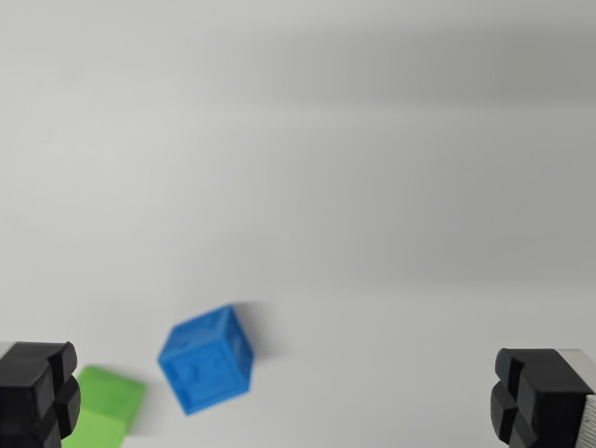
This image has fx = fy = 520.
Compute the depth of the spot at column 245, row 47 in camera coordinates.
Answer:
39.0 centimeters.
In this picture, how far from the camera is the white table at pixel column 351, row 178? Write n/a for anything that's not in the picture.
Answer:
41.6 centimeters.
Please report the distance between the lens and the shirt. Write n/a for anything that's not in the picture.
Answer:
n/a
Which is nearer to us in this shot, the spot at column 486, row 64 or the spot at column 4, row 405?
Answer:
The spot at column 4, row 405.
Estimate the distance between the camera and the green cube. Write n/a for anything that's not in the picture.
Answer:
40.5 centimeters.
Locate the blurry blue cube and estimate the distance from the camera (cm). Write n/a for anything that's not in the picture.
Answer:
column 206, row 360, 39.7 centimeters
